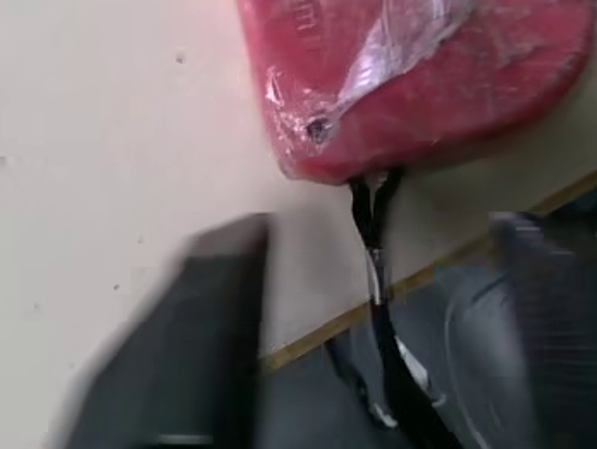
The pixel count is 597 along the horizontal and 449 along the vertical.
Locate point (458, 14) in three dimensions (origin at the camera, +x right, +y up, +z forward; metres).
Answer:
(0.024, 0.032, 0.100)

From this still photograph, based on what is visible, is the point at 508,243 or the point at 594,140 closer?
the point at 508,243

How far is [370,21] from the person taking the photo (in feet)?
0.325

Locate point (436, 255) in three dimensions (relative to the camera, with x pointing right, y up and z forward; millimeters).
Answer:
(23, -5, 114)

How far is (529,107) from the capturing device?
3.94 inches

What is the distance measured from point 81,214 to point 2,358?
0.026 m

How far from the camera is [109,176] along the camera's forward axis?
0.114m

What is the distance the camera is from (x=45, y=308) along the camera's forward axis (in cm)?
11.1

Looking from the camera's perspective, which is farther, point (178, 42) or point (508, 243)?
point (178, 42)

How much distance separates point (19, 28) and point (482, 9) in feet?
0.257

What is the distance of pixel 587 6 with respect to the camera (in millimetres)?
102

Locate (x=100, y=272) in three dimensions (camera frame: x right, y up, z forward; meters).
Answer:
(-0.032, -0.008, 0.112)

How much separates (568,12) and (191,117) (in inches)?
2.49

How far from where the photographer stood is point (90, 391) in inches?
2.77

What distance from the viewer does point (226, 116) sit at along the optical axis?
11.6 cm

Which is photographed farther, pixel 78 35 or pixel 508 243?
pixel 78 35

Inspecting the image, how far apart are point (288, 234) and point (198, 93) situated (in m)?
0.029

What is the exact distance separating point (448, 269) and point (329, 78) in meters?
0.039

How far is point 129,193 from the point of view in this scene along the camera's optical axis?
0.114m

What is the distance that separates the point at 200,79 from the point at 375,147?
36mm

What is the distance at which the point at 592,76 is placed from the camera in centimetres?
11.8
